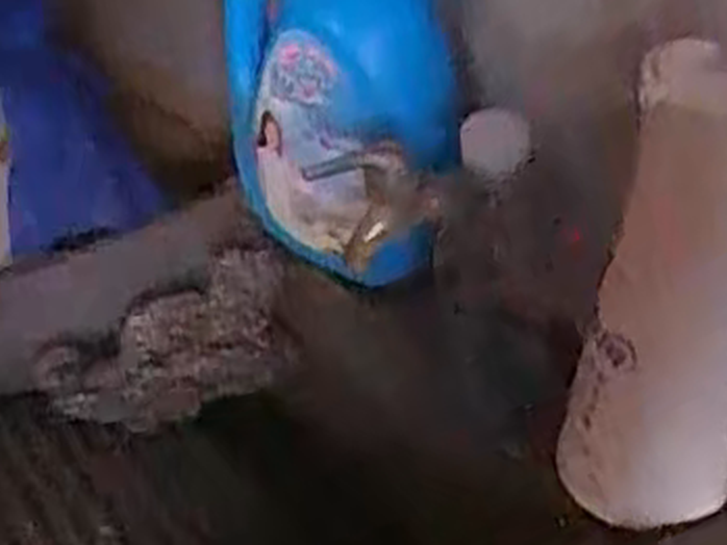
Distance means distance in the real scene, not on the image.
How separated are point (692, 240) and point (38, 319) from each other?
0.431m

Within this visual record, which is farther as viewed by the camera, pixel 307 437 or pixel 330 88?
pixel 307 437

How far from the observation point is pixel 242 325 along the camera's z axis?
0.789 meters

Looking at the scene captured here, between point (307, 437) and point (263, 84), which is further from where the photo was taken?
point (307, 437)

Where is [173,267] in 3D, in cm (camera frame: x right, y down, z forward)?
(-12.6, -0.3, 79.7)

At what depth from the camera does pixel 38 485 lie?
763 mm

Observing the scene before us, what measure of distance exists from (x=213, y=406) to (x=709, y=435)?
357 millimetres

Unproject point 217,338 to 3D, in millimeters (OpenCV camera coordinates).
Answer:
(-96, 43, 790)

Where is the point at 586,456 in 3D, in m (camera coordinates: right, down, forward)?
(0.109, 0.090, 0.590)

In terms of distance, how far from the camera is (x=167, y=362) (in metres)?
0.786

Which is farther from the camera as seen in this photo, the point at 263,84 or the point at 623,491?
the point at 263,84

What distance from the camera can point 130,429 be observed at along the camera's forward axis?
2.583 ft

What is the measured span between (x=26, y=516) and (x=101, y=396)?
89 millimetres

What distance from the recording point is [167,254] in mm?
799

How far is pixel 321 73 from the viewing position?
2.170 ft

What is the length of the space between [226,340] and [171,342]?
3.6 centimetres

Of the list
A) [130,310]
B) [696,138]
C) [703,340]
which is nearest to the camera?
[696,138]

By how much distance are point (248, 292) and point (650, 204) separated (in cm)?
34.4

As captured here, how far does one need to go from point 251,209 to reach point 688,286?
33.2 centimetres

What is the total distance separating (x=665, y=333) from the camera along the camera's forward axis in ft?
1.798

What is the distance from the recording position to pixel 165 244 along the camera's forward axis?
0.803 m

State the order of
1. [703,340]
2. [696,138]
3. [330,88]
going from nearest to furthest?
[696,138], [703,340], [330,88]

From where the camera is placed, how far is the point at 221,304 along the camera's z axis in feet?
2.589
